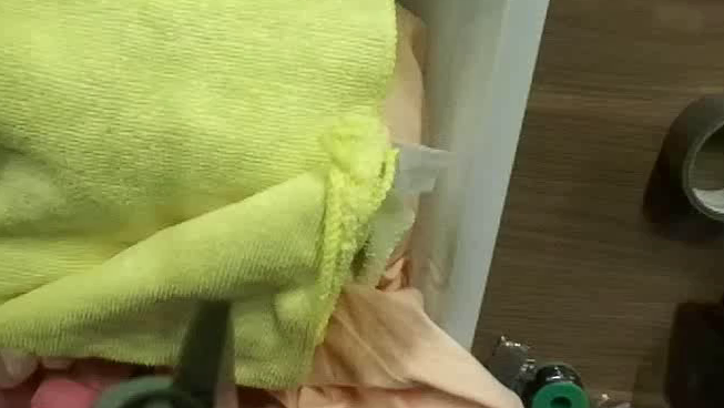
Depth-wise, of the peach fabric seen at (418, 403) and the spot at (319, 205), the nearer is the spot at (319, 205).
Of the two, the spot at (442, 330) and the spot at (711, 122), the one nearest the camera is the spot at (442, 330).
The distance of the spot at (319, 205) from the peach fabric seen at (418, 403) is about 9.8cm.
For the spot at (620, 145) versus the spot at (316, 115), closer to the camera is the spot at (316, 115).
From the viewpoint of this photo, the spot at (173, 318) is 31.3cm away.
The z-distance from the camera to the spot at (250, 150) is 29.4cm.
